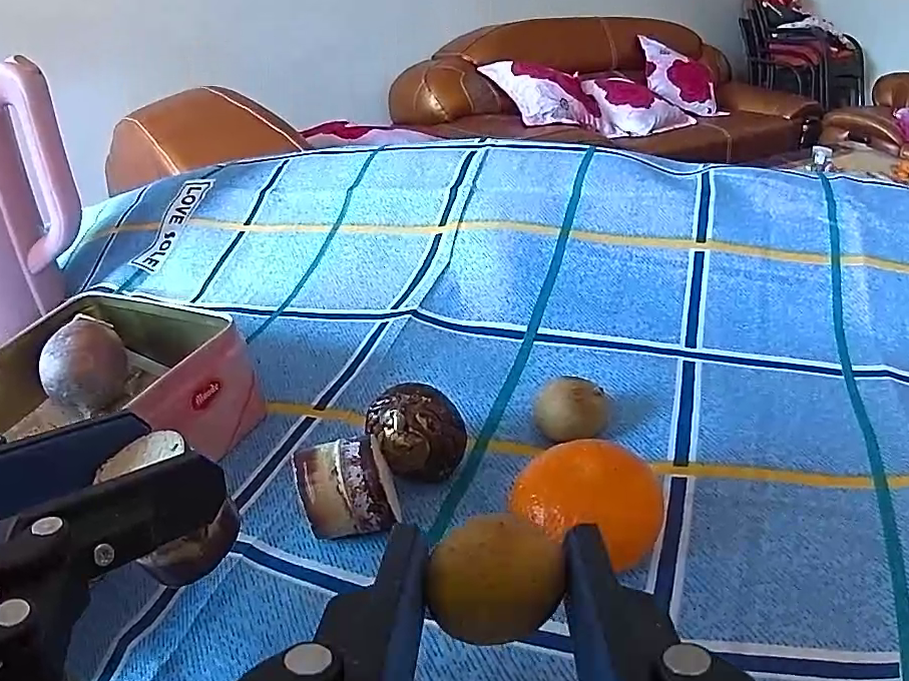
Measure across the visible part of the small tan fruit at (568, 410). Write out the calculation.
Real size ≈ 3.0 cm
Edges: (531, 410), (609, 410)
Size in pixels = 609 − 531 = 78 px
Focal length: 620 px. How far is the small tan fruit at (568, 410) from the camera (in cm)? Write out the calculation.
Depth = focal length × real size ÷ size in pixels = 620 × 3.0 ÷ 78 = 23.8 cm
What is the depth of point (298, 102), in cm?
222.5
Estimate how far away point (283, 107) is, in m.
2.195
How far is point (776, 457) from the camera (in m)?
0.217
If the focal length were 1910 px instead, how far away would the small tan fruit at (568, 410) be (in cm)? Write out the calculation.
Depth = focal length × real size ÷ size in pixels = 1910 × 3.0 ÷ 78 = 73.5 cm
